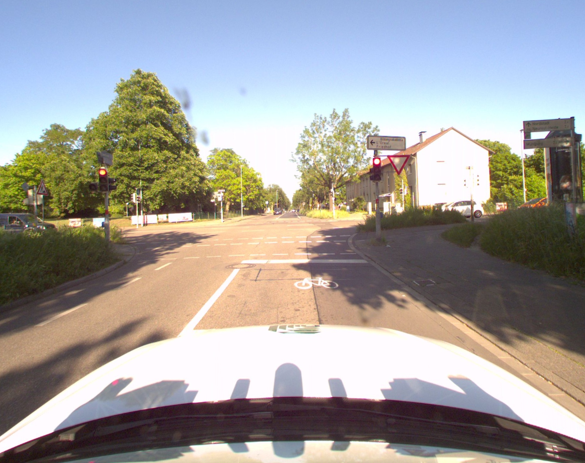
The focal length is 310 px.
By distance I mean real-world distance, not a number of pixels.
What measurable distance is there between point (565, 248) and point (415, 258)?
2.99 meters

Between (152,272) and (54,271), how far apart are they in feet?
6.63

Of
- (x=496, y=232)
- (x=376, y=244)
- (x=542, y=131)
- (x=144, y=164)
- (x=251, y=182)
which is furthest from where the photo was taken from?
(x=251, y=182)

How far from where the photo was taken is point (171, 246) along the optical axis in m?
13.6

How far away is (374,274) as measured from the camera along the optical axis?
7.00 metres

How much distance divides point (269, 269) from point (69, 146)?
53.8 metres

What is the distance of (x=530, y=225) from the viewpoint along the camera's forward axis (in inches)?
291

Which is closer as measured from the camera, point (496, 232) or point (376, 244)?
point (496, 232)

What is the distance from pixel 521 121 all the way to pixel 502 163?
58.7 m

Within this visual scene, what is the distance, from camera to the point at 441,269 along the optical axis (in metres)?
6.91

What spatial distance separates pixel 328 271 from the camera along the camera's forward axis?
7.37 metres

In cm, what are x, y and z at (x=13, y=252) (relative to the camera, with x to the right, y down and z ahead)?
(-642, 46, 723)

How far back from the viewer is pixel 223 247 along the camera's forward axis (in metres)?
12.3

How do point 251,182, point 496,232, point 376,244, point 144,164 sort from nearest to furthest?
point 496,232 → point 376,244 → point 144,164 → point 251,182

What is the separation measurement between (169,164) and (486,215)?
98.3 feet

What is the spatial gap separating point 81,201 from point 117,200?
6418 millimetres

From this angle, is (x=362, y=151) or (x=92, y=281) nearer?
(x=92, y=281)

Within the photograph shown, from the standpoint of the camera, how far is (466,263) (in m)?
7.36

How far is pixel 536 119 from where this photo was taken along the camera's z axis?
6.70 meters

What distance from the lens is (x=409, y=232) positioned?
43.5ft

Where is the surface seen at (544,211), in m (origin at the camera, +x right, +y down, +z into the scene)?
(6.98, -0.57, 8.77)

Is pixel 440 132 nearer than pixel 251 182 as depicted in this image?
Yes

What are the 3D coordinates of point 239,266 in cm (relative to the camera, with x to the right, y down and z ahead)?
(-134, 86, 803)
